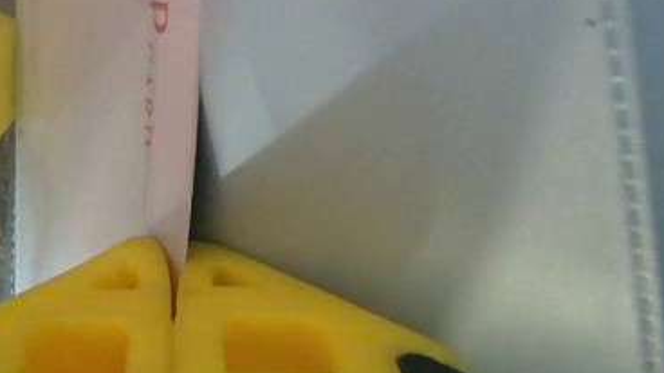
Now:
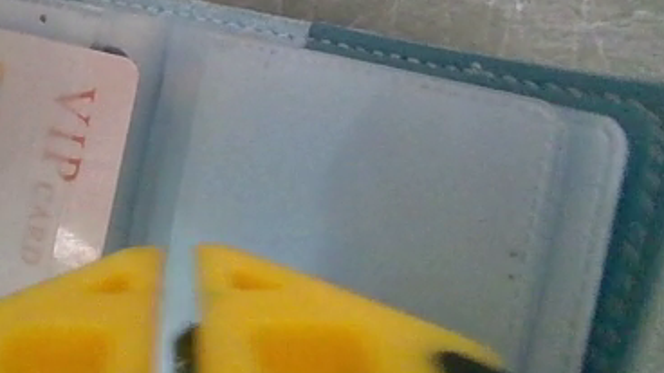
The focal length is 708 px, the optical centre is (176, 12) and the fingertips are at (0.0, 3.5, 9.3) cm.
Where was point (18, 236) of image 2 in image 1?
[137, 112]
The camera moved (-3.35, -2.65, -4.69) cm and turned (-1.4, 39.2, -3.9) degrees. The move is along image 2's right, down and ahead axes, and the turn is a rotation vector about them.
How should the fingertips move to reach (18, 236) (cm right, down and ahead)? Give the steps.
Match in image 1: (137, 112)
Lens distortion: small
Without the rotation = (137, 112) rotated by (1.4, -39.2, 3.9) degrees = (-478, 101)
Shift in x = -478 - 18 = -496 px
Pixels from centre = -478 - 176 = -654 px
Depth = (focal length * move right - pixels from centre * move ahead) / shift = (708 * (-3.35) - (-654) * (-4.69)) / (-496) = (-2371.8 - 3067.26) / (-496) = -5439.06 / (-496) = 11.0 cm
Right of the camera = (x - centre x) * depth / focal length = (18 - 176) * 11.0 / 708 = -2.5 cm
Down from the camera = (y - centre y) * depth / focal length = (236 - 12) * 11.0 / 708 = 3.5 cm
From the fingertips = (right, down, depth) - fingertips = (-2.5, 3.5, 11.0) - (0.0, 3.5, 9.3) = (-2.5, 0.0, 1.7) cm
Between the fingers? maybe
